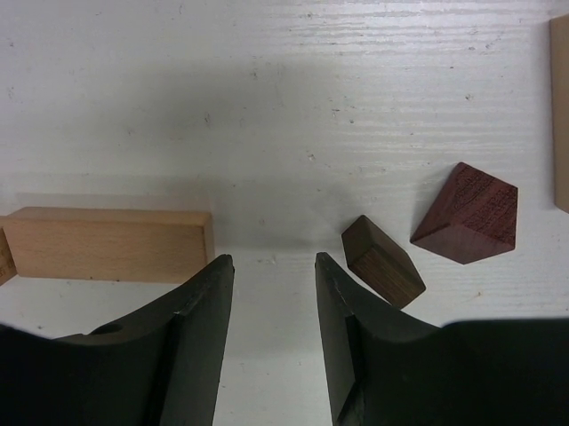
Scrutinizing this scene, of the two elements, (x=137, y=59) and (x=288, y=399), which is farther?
(x=288, y=399)

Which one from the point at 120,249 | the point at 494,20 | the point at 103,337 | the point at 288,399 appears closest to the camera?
the point at 103,337

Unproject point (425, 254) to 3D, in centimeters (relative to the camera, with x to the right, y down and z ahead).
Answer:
(6.4, 1.8, 16.1)

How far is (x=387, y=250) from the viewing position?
13.3 cm

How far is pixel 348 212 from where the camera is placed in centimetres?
15.5

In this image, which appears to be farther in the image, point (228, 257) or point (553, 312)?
point (553, 312)

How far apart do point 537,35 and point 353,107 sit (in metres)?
0.070

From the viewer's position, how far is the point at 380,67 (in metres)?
0.132

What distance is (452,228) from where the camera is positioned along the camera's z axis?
0.446 feet

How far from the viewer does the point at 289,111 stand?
140 millimetres

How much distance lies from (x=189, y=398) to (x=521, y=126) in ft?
0.495

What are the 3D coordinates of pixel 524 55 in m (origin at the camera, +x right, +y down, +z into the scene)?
(0.088, -0.059, 0.129)

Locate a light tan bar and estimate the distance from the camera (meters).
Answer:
(107,245), 0.151 meters

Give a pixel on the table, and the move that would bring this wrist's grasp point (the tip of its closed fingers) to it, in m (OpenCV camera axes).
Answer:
(293, 89), offset (0.008, -0.069, -0.012)

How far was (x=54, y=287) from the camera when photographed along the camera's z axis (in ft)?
0.583

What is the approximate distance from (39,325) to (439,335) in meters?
0.219

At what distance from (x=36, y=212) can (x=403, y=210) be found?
163 mm

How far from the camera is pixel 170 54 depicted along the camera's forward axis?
0.134 m

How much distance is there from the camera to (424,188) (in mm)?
150

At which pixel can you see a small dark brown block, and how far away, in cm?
(382, 263), 13.1 cm
